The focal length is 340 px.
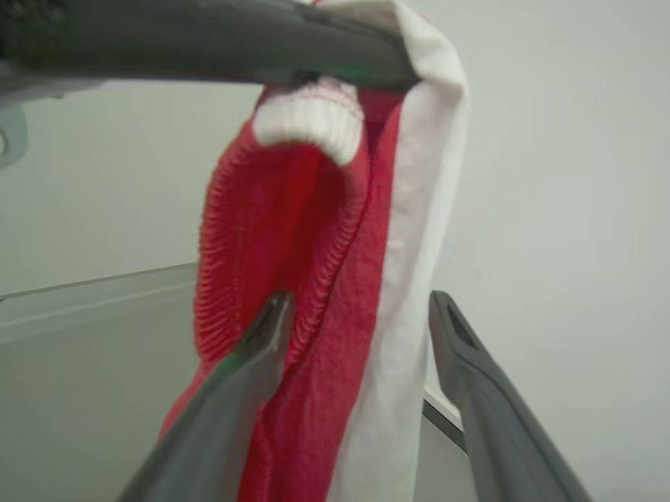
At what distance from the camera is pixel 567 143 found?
39.8cm

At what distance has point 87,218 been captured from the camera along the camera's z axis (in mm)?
560

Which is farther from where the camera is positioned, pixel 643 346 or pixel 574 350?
pixel 574 350

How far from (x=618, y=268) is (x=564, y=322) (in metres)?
0.09

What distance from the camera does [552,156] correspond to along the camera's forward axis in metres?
0.41

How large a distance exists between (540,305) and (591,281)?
0.226 ft

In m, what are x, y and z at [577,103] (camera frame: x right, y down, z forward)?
(0.286, -0.176, 0.385)

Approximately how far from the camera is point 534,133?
41.7cm

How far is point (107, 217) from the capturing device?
0.57 m

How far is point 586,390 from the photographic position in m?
0.40

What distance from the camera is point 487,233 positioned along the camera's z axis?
465 mm

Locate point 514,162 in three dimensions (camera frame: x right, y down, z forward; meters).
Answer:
(0.234, -0.116, 0.433)

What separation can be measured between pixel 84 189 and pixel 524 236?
0.65 m

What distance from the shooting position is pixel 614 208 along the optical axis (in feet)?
1.23

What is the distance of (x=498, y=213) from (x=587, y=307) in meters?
0.17
